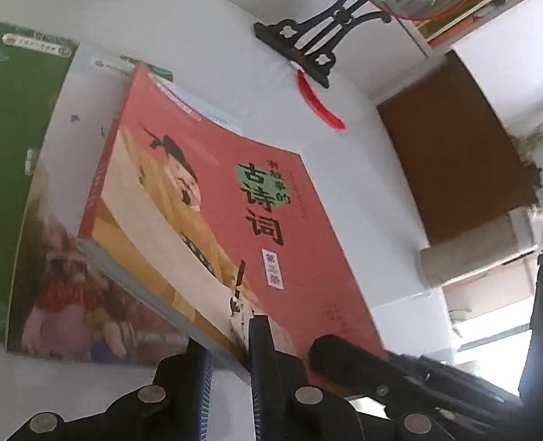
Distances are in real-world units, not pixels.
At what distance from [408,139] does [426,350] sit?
1.453ft

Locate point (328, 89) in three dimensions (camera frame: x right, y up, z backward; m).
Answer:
(0.101, 0.223, -0.568)

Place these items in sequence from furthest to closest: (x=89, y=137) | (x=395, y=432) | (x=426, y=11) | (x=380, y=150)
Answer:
(x=380, y=150) > (x=426, y=11) > (x=89, y=137) > (x=395, y=432)

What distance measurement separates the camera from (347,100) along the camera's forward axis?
0.621 metres

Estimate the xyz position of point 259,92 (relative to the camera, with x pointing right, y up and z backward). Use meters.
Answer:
(-0.011, 0.148, -0.389)

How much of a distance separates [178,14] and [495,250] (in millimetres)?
534

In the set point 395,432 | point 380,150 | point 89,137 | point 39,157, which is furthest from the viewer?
point 380,150

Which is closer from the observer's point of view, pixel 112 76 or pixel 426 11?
pixel 112 76

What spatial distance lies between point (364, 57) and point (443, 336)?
0.538m

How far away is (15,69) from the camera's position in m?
0.171

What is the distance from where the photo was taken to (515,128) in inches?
38.14

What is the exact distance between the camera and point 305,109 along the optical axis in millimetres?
463

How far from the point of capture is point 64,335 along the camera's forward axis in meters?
0.140

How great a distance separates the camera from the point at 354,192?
0.460 metres

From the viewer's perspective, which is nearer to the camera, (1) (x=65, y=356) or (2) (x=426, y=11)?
(1) (x=65, y=356)

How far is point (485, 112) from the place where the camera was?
0.586 meters

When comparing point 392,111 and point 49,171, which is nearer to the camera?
point 49,171

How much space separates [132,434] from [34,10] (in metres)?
0.310

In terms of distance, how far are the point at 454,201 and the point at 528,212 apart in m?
0.195

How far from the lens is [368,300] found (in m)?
0.373

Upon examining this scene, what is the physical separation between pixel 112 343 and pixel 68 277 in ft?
0.132

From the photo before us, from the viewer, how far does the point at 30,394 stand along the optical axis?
0.393ft

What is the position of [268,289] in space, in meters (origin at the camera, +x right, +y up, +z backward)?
(-0.001, -0.032, -0.163)
